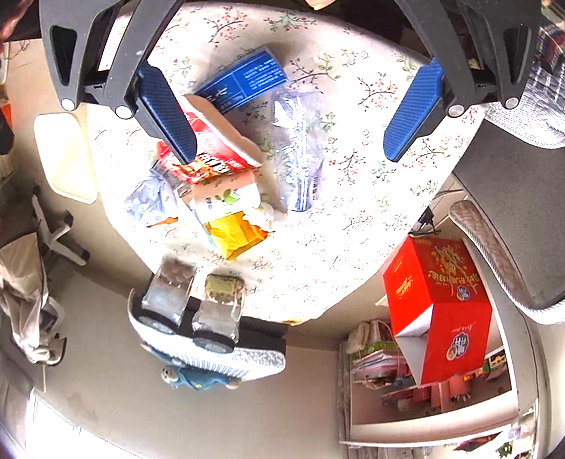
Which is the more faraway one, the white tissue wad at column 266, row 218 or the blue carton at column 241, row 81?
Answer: The white tissue wad
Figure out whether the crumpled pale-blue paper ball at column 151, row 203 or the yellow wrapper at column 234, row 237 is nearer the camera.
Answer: The crumpled pale-blue paper ball
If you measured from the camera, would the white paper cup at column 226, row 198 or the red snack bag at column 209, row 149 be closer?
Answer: The red snack bag
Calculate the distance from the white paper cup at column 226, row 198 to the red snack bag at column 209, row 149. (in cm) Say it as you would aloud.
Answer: Seven centimetres
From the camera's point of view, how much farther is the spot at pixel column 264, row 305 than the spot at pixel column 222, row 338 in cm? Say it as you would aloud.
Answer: Eighteen centimetres
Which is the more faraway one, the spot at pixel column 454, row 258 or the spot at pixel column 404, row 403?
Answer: The spot at pixel column 404, row 403
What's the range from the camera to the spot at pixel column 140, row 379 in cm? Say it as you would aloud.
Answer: Ninety centimetres
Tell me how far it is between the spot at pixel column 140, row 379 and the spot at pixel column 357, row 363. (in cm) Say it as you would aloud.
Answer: One hundred twenty-five centimetres
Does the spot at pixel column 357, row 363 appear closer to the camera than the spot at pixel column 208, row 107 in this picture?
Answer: No
